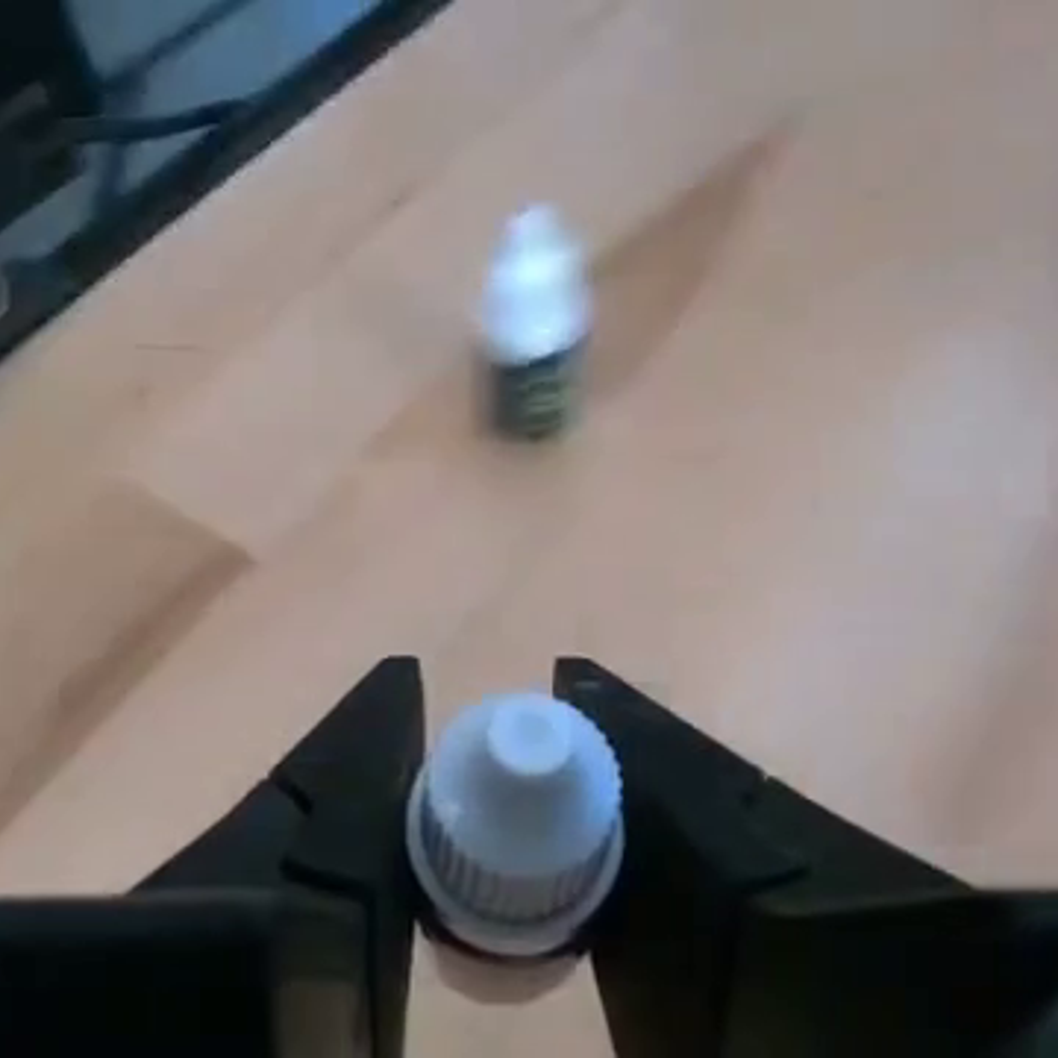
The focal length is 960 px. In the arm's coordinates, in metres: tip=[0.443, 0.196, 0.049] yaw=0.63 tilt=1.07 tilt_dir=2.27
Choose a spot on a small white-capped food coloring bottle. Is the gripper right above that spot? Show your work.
Small white-capped food coloring bottle: pixel (518, 815)
Spot straight below the gripper: (512, 870)
Error right in the image ~ 0.001 m
Error up in the image ~ -0.027 m, ignoring height (the point only appears above the landing spot because of the viewpoint)
Image right, in the arm's axes = (cos(yaw), sin(yaw)) = (cos(0.63), sin(0.63)) = (0.808, 0.589)
Image up, in the arm's axes = (-sin(yaw), cos(yaw)) = (-0.589, 0.808)
Move = error right * image right + error up * image up = 0.001 * (0.808, 0.589) + (-0.027) * (-0.589, 0.808) = (0.017, -0.021) m
Goal = tip + move = (0.443, 0.196) + (0.017, -0.021) = (0.460, 0.175) m
Distance to move = sqrt(0.017**2 + (-0.021)**2) = 0.027 m
Lined up (within 0.02 m)? 0.027 >= 0.02, so no
